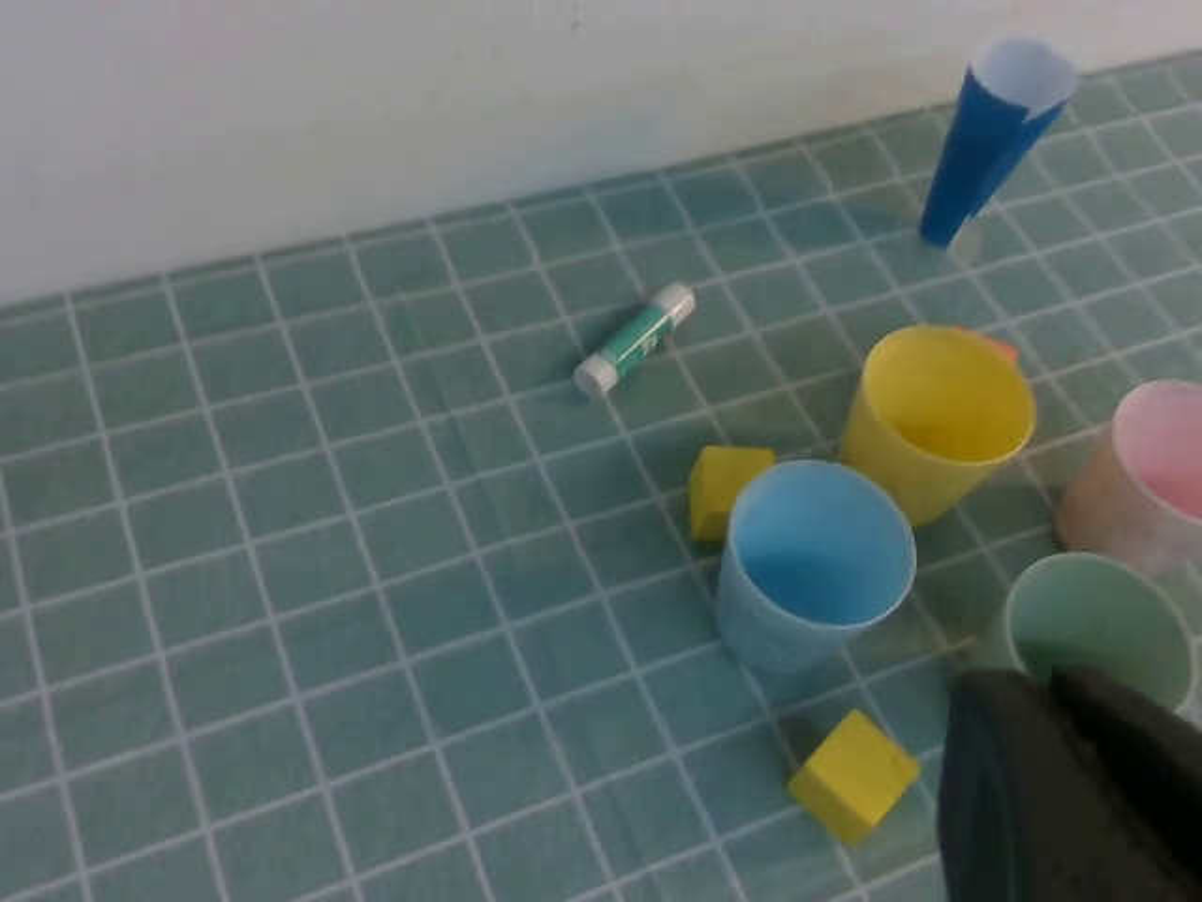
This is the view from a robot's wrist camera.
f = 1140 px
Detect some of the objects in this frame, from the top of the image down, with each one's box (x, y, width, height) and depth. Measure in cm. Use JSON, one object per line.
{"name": "blue cup", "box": [918, 38, 160, 210], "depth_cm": 60.2}
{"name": "yellow cup", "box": [840, 325, 195, 201], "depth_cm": 56.3}
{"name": "pink cup", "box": [1056, 380, 146, 197], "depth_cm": 50.6}
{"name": "yellow cube", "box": [689, 445, 87, 96], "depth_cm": 53.5}
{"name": "blue cup", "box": [717, 460, 200, 215], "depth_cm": 52.7}
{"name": "green cup", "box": [967, 552, 227, 158], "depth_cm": 49.0}
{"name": "yellow cube", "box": [787, 710, 131, 136], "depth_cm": 46.8}

